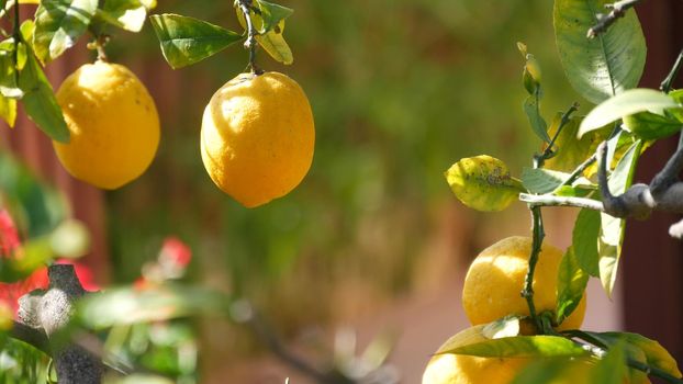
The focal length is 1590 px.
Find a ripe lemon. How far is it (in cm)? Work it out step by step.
Location: (258, 137)
Endpoints: (247, 206), (267, 72)
Apparent span = √((267 − 247)² + (206 − 72)²) = 135 px
Real span ≈ 8.6 cm
Distance from the camera = focal length × real span / apparent span = 1590 × 8.6 / 135 = 101.3 cm
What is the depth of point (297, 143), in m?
1.014
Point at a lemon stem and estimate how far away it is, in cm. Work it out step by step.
Location: (533, 266)
Endpoints: (537, 206), (537, 329)
Apparent span = 329 − 206 = 123 px
Real span ≈ 7.6 cm
Distance from the camera = focal length × real span / apparent span = 1590 × 7.6 / 123 = 98.2 cm
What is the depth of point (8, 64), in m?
1.037
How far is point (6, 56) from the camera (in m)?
1.037
